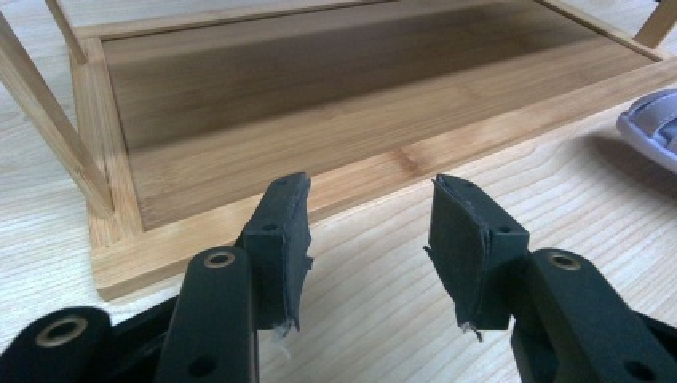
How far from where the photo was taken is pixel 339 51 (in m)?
0.27

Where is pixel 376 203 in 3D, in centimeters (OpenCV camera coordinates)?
(2.0, 0.6, 18.4)

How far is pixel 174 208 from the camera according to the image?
166 mm

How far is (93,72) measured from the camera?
0.22 m

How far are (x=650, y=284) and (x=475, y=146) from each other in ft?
0.35

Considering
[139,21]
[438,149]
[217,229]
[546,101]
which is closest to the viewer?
[217,229]

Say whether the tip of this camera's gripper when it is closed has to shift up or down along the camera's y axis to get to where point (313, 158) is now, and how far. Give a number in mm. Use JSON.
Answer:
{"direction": "up", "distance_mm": 26}

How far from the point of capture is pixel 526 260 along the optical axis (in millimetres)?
72

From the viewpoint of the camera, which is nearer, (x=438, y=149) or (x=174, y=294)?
(x=174, y=294)

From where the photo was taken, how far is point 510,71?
0.914 ft

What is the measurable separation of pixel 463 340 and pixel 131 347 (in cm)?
12.3

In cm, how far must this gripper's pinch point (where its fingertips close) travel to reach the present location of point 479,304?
4.6

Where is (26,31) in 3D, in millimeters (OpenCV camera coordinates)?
(-242, -125, 267)

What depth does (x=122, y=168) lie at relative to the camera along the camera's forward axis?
0.17m

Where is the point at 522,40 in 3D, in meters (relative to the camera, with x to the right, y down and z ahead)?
(0.169, -0.139, 0.316)

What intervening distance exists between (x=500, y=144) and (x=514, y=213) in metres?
0.05

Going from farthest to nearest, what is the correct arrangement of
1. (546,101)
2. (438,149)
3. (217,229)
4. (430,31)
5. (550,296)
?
(430,31), (546,101), (438,149), (217,229), (550,296)

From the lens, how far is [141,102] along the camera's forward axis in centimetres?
21.4

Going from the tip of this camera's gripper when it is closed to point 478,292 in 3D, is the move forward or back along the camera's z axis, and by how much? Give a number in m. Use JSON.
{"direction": "back", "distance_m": 0.036}

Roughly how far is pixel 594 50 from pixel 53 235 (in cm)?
42.5

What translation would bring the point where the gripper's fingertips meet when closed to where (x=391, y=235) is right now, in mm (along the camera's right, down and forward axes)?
(17, 14, 58)

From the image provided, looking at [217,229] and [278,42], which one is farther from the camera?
[278,42]

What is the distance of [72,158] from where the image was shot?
0.13 m

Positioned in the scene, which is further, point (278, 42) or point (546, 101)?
point (278, 42)

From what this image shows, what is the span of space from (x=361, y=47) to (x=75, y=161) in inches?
8.68

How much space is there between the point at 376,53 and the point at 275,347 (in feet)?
0.76

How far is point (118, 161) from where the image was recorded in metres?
0.18
